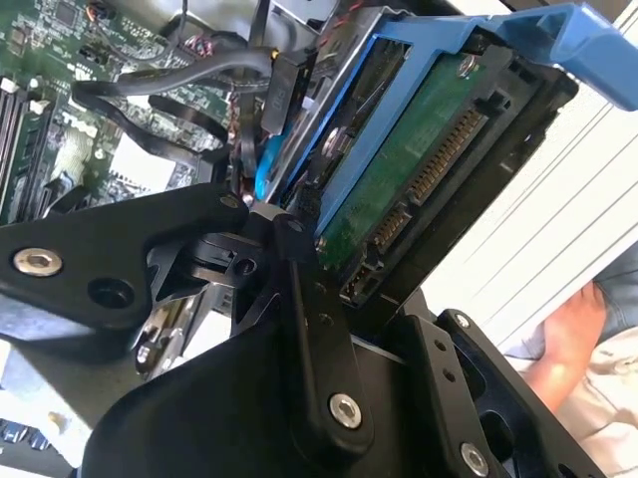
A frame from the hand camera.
Question: Give me the range from the camera to the point at column 612, row 199. Tell me briefly.
Answer: Approximately 37.2 cm.

Question: Compute the depth of the point at column 389, row 285 in camera coordinates. Tell me briefly.
Answer: Depth: 10.6 cm.

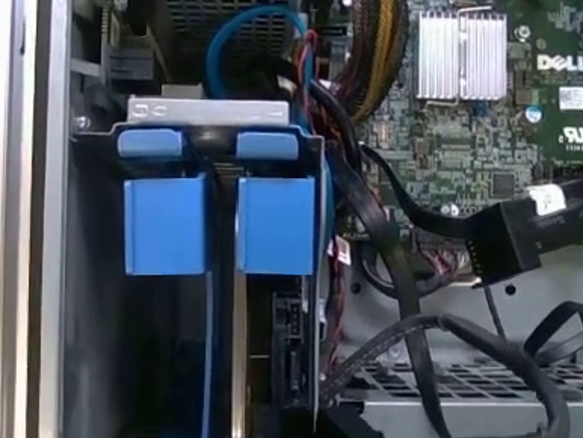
Question: Give me the range from the camera to the point at column 6, row 162. Tell me briefly.
Answer: Approximately 31.0 cm.

Question: Compute the depth of the point at column 431, row 12 in camera coordinates. Tell me briefly.
Answer: Depth: 30.9 cm.

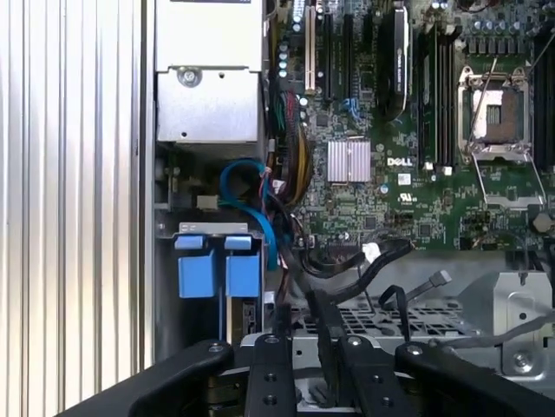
Question: Give me the range from the camera to the point at column 251, row 89. Tell me briefly.
Answer: Approximately 21.0 cm.

Question: Compute the depth of the point at column 318, row 69 in camera coordinates. Tell me briefly.
Answer: Depth: 35.0 cm.

